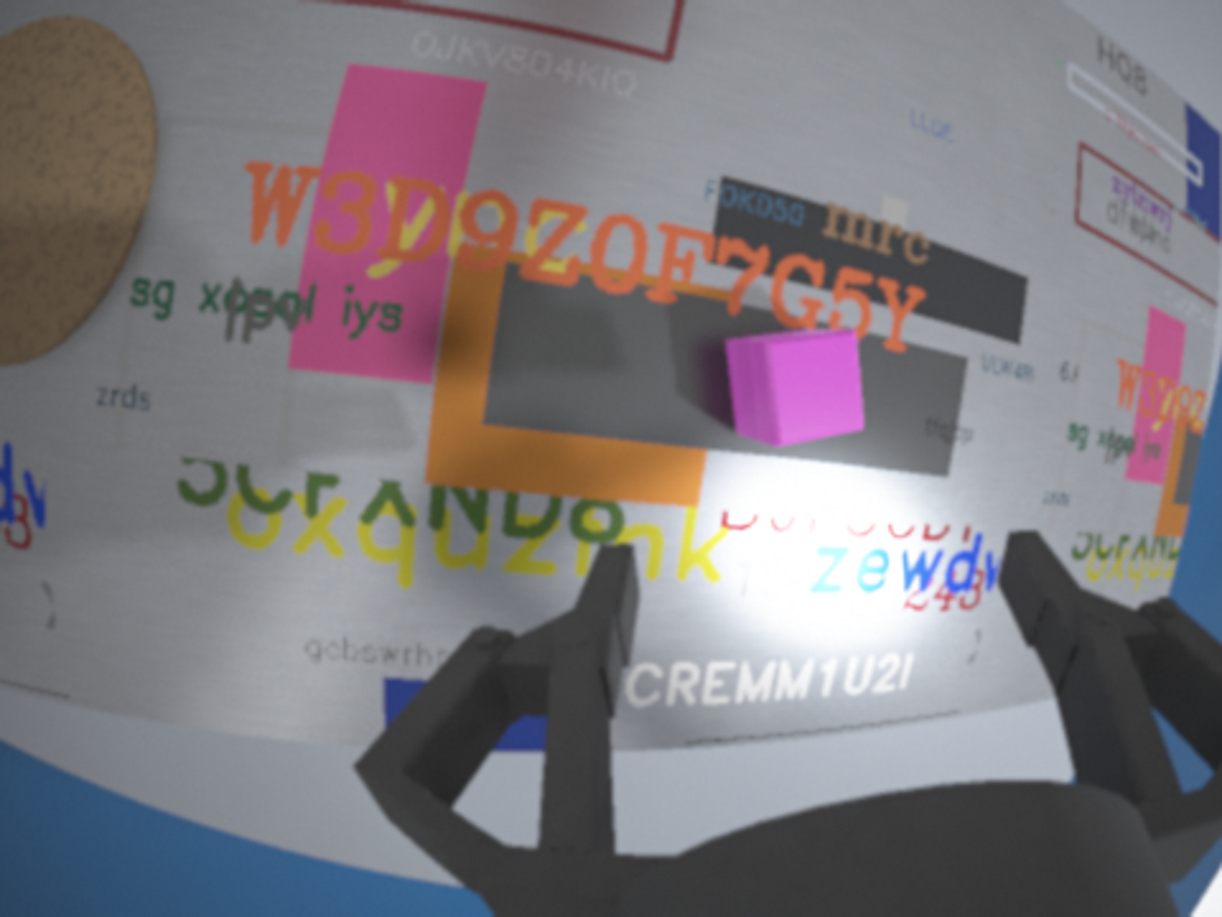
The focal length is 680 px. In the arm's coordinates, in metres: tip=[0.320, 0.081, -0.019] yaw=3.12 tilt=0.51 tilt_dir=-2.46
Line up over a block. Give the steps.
Block: pixel (795, 385)
Going straight down, the gripper lands at: (696, 489)
Error right in the picture ≈ 0.018 m
Error up in the picture ≈ 0.031 m
Picture right, in the arm's axes = (cos(yaw), sin(yaw)) = (cos(3.12), sin(3.12)) = (-1.000, 0.022)
Picture up, in the arm's axes = (-sin(yaw), cos(yaw)) = (-0.022, -1.000)
Move = error right * picture right + error up * picture up = 0.018 * (-1.000, 0.022) + 0.031 * (-0.022, -1.000) = (-0.019, -0.031) m
New position = tip + move = (0.320, 0.081) + (-0.019, -0.031) = (0.301, 0.050) m
Length of the move = sqrt((-0.019)^2 + (-0.031)^2) = 0.036 m
Already lined up (within 0.02 m)? 0.036 >= 0.02, so no
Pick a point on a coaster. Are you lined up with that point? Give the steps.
Coaster: pixel (34, 194)
Going straight down, the gripper lands at: (696, 489)
Error right in the picture ≈ -0.192 m
Error up in the picture ≈ 0.102 m
Picture right, in the arm's axes = (cos(yaw), sin(yaw)) = (cos(3.12), sin(3.12)) = (-1.000, 0.022)
Picture up, in the arm's axes = (-sin(yaw), cos(yaw)) = (-0.022, -1.000)
Move = error right * picture right + error up * picture up = -0.192 * (-1.000, 0.022) + 0.102 * (-0.022, -1.000) = (0.190, -0.106) m
New position = tip + move = (0.320, 0.081) + (0.190, -0.106) = (0.510, -0.025) m
Length of the move = sqrt(0.190^2 + (-0.106)^2) = 0.218 m
Lined up (within 0.02 m)? 0.218 >= 0.02, so no
